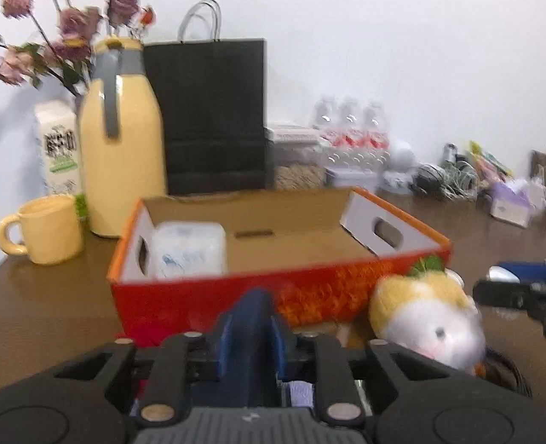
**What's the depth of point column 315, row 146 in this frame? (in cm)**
59.0 cm

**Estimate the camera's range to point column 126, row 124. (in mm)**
405 mm

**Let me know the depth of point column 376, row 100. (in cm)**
71.2 cm

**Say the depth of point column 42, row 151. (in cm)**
44.3 cm

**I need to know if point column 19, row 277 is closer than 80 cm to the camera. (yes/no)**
yes

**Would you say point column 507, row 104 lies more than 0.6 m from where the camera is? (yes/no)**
yes

